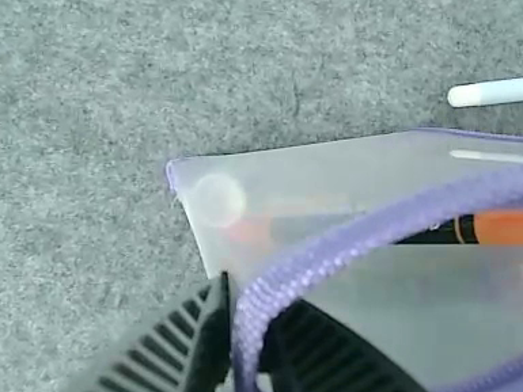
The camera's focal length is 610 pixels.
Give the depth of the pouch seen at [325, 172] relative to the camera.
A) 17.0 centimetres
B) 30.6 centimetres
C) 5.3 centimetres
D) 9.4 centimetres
B) 30.6 centimetres
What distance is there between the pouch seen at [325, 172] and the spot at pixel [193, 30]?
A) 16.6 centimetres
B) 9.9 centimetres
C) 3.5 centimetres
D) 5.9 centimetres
B) 9.9 centimetres
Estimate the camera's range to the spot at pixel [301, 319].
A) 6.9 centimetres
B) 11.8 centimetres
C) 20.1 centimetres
B) 11.8 centimetres
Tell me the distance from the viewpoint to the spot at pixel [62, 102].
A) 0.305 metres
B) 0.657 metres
A) 0.305 metres
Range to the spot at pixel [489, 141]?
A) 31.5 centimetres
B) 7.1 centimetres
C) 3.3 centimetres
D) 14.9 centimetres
A) 31.5 centimetres
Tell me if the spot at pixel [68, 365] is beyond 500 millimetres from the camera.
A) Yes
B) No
B) No
